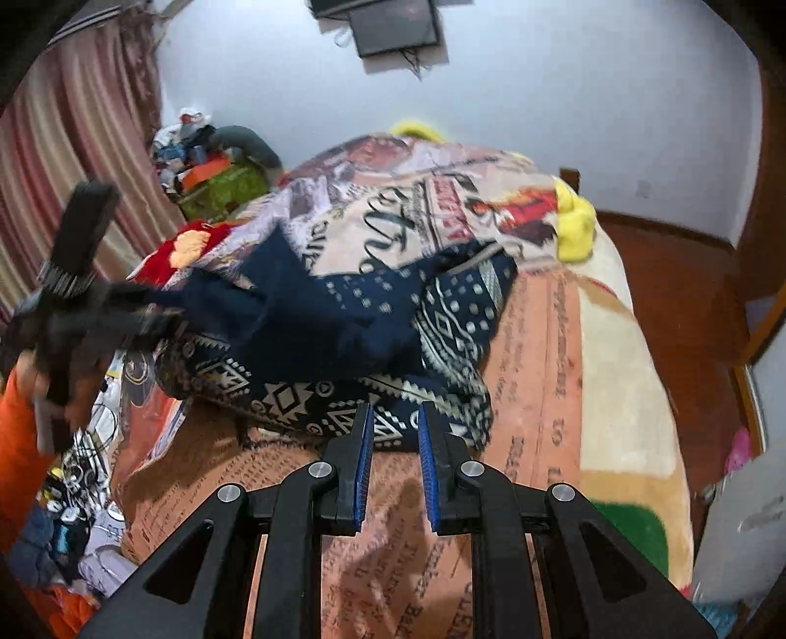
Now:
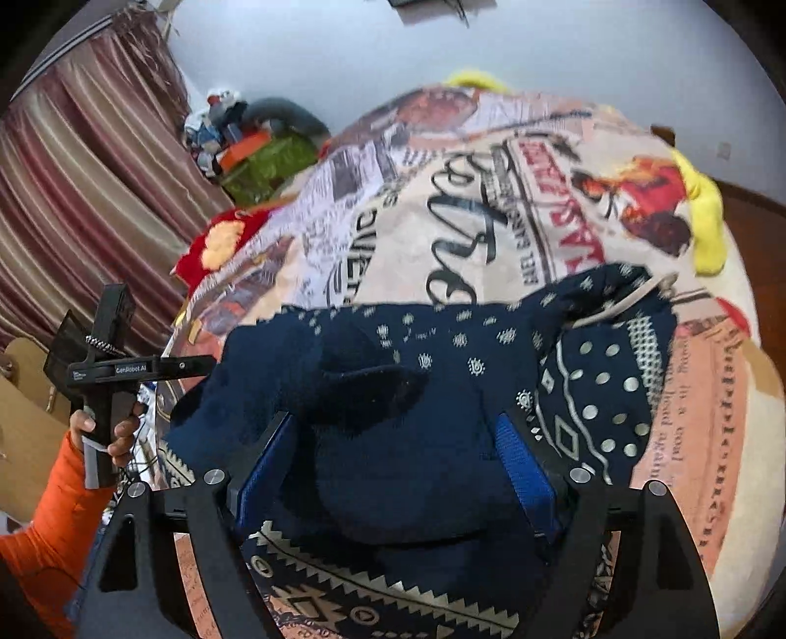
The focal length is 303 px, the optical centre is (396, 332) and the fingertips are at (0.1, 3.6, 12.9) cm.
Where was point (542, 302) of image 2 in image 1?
[426, 257]
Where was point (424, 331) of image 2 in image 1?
[356, 280]
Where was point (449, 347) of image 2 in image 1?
[371, 285]
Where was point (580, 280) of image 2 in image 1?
[452, 248]
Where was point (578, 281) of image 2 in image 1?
[451, 249]
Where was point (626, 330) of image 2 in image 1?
[477, 269]
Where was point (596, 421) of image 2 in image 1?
[460, 312]
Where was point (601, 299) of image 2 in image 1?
[466, 258]
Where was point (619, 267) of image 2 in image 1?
[477, 240]
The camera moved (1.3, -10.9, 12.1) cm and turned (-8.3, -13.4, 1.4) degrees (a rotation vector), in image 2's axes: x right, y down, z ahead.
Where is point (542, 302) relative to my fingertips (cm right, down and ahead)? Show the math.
Same point in image 1: (426, 257)
Lens distortion: small
With the camera's turn undone = (426, 257) rotated by (8.3, 13.4, -1.4) degrees = (502, 201)
Shift in y = 201 − 302 = -101 px
Pixels from centre = 201 − 332 = -131 px
Depth = (focal length × move down − pixels from centre × move ahead) / shift = (303 × (-10.9) − (-131) × 12.1) / (-101) = (-3302.7 − (-1585.1)) / (-101) = -1717.6 / (-101) = 17.0 cm
Right of the camera ≈ 9.0 cm
Down from the camera ≈ -1.8 cm
Offset = (right, down, depth) − fingertips = (9.0, -1.8, 17.0) − (0.1, 3.6, 12.9) = (8.9, -5.4, 4.1) cm
Would closing now pinch that exact spot? no
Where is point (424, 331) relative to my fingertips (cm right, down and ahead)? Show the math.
Same point in image 1: (356, 280)
Lens distortion: small
With the camera's turn undone = (356, 280) rotated by (8.3, 13.4, -1.4) degrees = (425, 234)
Shift in y = 234 − 331 = -97 px
Pixels from centre = 234 − 332 = -98 px
Depth = (focal length × move down − pixels from centre × move ahead) / shift = (303 × (-10.9) − (-98) × 12.1) / (-97) = (-3302.7 − (-1185.8)) / (-97) = -2116.9 / (-97) = 21.8 cm
Right of the camera = (x − centre x) × depth / focal length = (424 − 396) × 21.8 / 303 = 2.0 cm
Down from the camera = (y − centre y) × depth / focal length = (331 − 332) × 21.8 / 303 = -0.1 cm
Offset = (right, down, depth) − fingertips = (2.0, -0.1, 21.8) − (0.1, 3.6, 12.9) = (1.9, -3.7, 8.9) cm
Would closing now pinch that exact spot? no
